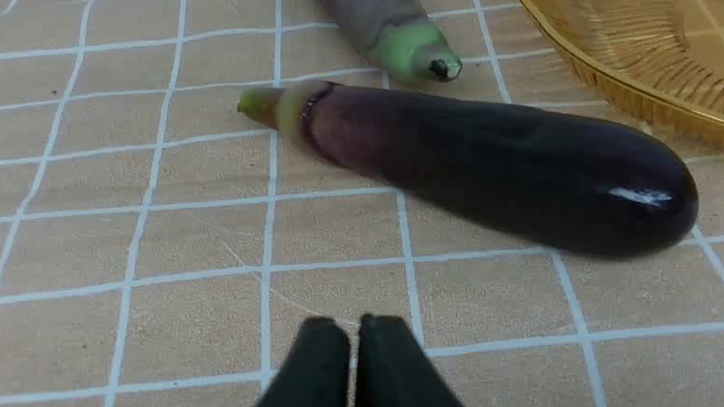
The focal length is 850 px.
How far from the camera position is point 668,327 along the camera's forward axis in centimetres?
26.1

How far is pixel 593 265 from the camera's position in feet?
0.92

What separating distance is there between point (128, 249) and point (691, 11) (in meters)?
0.26

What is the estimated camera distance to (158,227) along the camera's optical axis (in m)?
0.31

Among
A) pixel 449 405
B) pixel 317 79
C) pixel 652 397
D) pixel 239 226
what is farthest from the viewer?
pixel 317 79

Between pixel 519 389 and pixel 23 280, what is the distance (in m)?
0.17

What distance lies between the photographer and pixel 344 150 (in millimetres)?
313

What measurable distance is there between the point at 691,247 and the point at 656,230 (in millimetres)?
36

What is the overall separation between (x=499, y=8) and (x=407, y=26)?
0.09 meters

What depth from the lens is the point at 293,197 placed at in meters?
0.31

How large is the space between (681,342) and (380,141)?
0.12m

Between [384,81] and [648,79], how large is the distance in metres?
0.11

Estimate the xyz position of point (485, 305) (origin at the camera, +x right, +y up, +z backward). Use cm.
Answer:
(3.9, -3.2, -27.2)

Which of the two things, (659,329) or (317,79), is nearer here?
(659,329)

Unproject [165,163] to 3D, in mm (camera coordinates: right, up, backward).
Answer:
(-78, 16, -334)

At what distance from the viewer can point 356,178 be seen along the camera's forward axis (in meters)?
0.32

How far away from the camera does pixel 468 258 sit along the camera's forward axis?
28.6cm

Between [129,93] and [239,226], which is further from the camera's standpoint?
[129,93]

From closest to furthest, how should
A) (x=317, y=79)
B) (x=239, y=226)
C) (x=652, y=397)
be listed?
(x=652, y=397) → (x=239, y=226) → (x=317, y=79)

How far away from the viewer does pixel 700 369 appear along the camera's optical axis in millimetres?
251

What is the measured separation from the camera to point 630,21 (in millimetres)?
374

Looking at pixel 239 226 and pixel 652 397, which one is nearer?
pixel 652 397

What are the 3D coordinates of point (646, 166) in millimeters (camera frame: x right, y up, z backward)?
(85, 11, -257)
